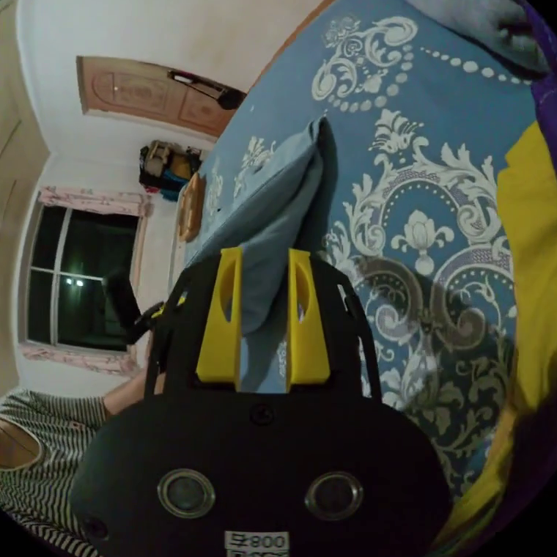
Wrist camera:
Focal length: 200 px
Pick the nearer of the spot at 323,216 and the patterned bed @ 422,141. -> The patterned bed @ 422,141 is the nearer one.
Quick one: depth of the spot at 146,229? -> I'd estimate 10.2 ft.
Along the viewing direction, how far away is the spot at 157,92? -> Roughly 5.5 ft from the viewpoint.
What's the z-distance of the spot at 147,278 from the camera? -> 10.3 ft or so.
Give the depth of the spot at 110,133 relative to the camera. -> Estimated at 6.7 ft.
